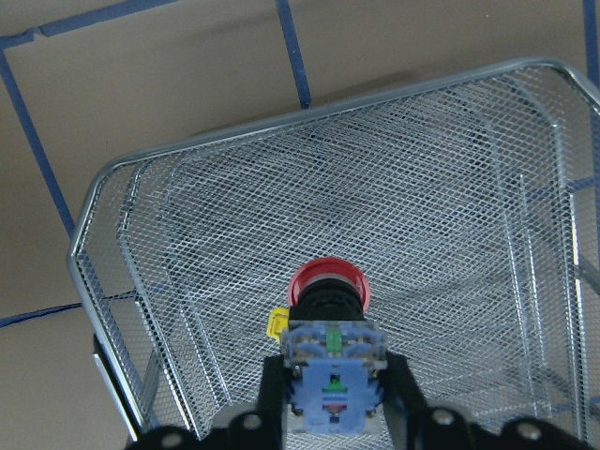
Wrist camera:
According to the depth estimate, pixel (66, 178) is 15.4in from the camera.
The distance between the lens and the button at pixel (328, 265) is 8.5in.
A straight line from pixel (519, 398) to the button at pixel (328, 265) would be 12.6in long.
